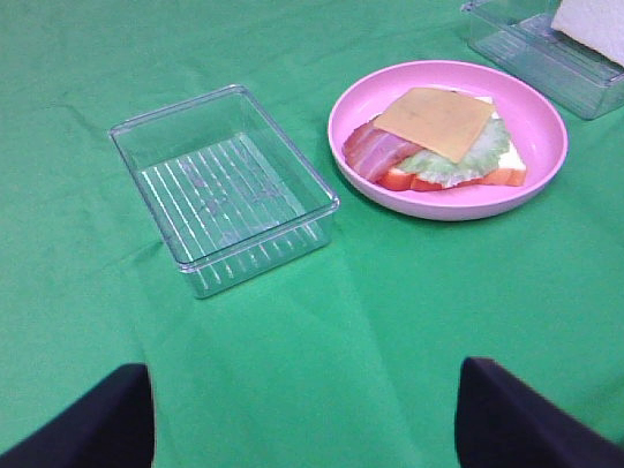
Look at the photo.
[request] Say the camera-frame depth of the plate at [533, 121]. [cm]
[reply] 53.7 centimetres
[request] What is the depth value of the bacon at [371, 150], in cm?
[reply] 50.4 centimetres
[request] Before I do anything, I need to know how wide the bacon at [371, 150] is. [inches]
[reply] 1.9 inches
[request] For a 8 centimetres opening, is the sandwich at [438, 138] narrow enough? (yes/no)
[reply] no
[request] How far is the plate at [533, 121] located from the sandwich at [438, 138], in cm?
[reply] 10.4 centimetres
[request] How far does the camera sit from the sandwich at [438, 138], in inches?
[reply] 19.8 inches
